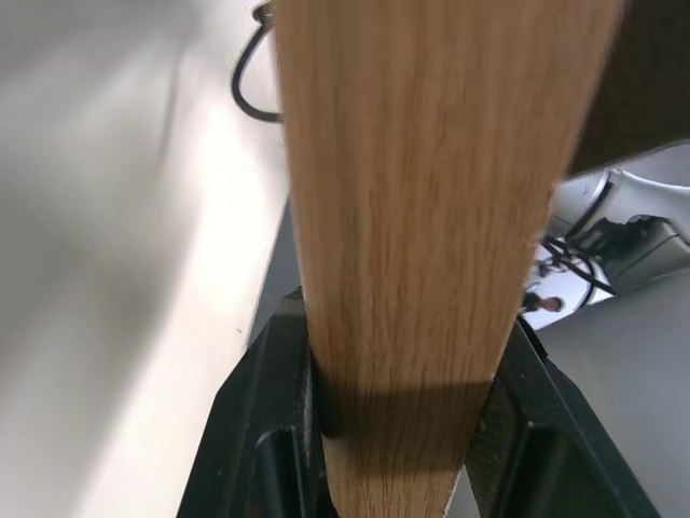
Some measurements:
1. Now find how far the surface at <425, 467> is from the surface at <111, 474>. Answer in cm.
17.2
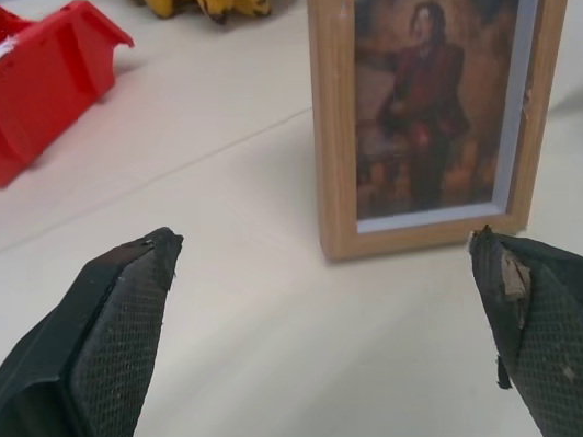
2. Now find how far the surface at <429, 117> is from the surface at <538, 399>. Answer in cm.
15.5
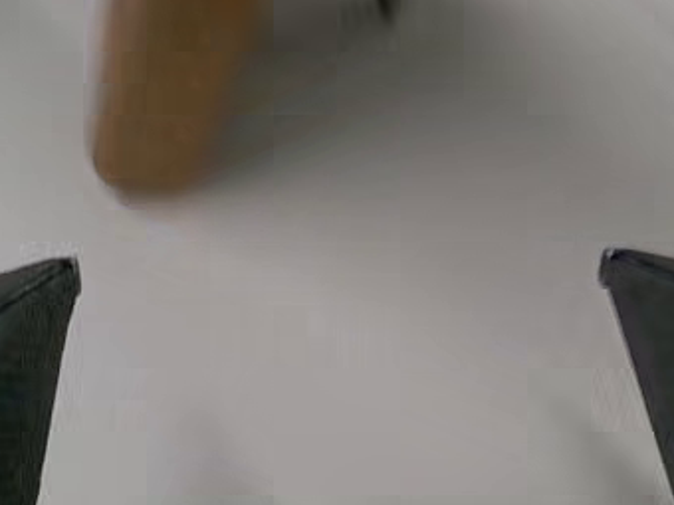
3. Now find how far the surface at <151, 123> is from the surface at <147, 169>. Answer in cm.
1.5
